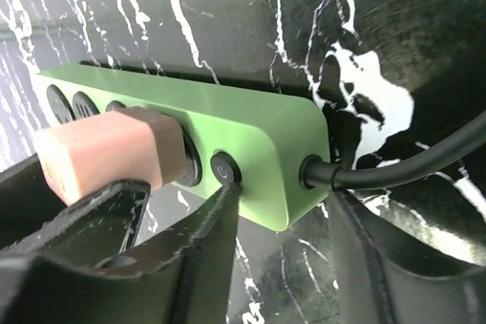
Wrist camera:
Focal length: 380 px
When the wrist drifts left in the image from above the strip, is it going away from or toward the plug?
Toward.
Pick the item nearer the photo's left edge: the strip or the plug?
The plug.
